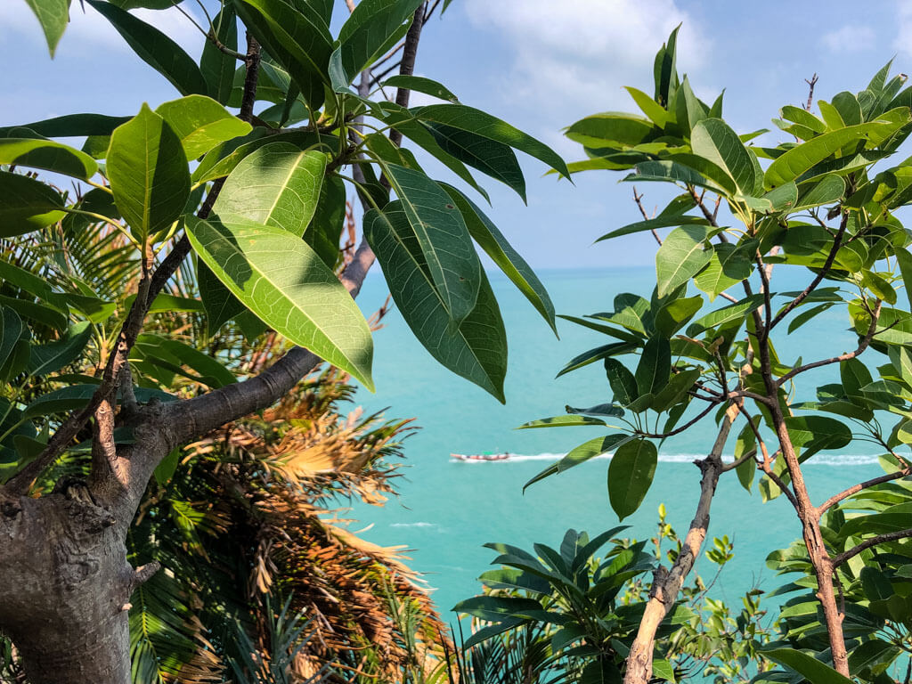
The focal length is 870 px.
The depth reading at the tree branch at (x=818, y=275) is 1.3 m.
